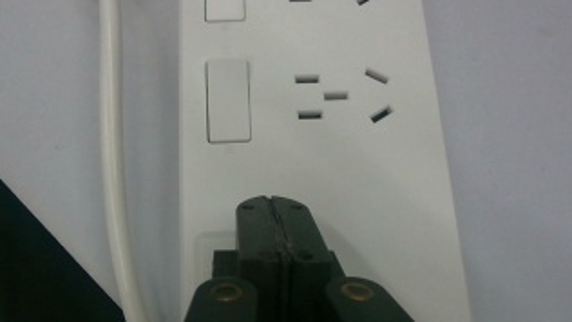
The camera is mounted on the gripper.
Input: right or left: where does the rectangular switch have to go to get to the power strip?
Output: right
Input: The rectangular switch won't move. To reach it, does the power strip go up or down in the image?
Output: up
Input: Is the rectangular switch skinnier than 3 centimetres?
Output: yep
